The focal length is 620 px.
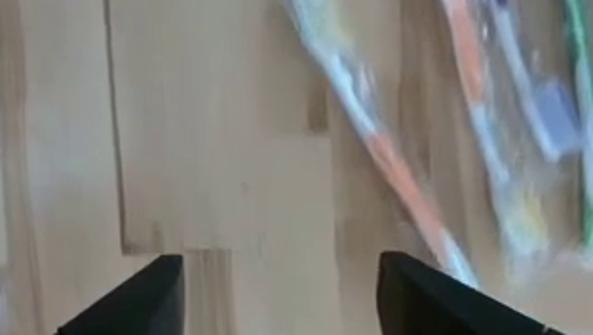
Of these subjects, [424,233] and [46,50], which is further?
[424,233]

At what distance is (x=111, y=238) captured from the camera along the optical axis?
23.8 centimetres

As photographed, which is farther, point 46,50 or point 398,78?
point 398,78

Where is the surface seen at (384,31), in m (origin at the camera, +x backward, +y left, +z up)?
(-0.263, -0.036, 0.056)

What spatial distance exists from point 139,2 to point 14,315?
131mm

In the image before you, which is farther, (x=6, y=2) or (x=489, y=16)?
(x=489, y=16)

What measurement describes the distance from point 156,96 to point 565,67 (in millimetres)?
175

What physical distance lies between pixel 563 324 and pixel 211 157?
0.563 ft

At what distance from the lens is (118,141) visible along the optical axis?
0.239 metres

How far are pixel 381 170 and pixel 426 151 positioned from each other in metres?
0.022

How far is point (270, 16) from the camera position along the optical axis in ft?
0.827

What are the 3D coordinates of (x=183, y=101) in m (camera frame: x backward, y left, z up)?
(-0.244, 0.045, 0.026)

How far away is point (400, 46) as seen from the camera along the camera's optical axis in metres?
0.264

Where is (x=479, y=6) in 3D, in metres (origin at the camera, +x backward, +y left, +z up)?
(-0.266, -0.075, 0.066)

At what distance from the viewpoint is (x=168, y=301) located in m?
0.085

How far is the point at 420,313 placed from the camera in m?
0.089

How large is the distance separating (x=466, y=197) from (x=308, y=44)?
94mm

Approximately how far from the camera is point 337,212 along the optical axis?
25.9cm

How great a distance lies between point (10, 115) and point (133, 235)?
2.61 inches

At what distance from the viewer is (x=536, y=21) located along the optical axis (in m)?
0.276

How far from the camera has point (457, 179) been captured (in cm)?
27.0
